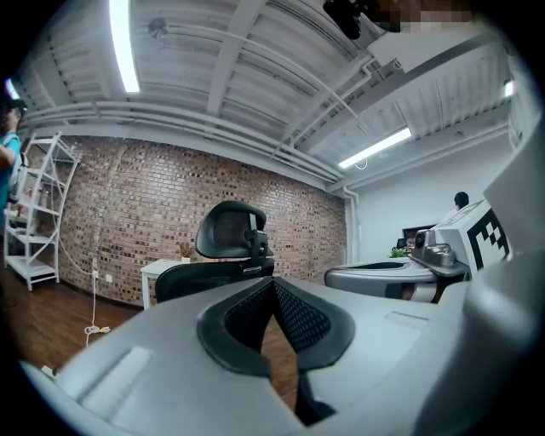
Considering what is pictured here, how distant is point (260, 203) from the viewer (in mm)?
2038

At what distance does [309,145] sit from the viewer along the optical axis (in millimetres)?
2034

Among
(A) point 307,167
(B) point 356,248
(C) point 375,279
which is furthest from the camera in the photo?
(B) point 356,248

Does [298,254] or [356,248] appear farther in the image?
[356,248]

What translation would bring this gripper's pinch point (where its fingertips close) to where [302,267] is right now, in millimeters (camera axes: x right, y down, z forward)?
(547, 908, 2102)

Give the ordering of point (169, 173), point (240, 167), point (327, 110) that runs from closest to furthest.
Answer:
point (327, 110), point (169, 173), point (240, 167)

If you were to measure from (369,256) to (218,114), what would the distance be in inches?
150.98

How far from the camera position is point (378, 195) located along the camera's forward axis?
244.2cm

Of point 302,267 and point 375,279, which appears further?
point 302,267

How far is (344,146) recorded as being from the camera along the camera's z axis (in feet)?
7.11

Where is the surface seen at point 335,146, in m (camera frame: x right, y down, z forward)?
(1.243, -1.359, 2.219)

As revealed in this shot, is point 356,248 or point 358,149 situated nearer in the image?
point 358,149

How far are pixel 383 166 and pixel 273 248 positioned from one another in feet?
8.18

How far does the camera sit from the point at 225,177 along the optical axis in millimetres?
1829

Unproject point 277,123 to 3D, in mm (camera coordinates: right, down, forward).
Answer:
(79, -1493, 1832)

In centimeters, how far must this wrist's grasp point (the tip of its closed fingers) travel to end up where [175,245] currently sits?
177.4

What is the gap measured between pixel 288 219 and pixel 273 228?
13.57 inches

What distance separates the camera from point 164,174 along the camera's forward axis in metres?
1.40

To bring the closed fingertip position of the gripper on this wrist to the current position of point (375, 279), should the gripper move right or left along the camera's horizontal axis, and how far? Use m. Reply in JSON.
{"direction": "right", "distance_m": 0.075}

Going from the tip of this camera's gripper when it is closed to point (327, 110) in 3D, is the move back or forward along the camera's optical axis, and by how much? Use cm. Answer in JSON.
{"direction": "forward", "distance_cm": 110.7}

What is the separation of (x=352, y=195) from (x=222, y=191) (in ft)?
9.24

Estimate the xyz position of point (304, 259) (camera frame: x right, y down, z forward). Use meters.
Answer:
(0.594, 0.817, 2.266)

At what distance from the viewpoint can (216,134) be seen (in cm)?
162.9

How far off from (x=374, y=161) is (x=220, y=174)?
2814 millimetres

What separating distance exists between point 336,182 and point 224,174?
7.837 ft

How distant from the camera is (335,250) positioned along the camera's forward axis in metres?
2.73

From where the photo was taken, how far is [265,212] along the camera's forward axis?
6.731 feet
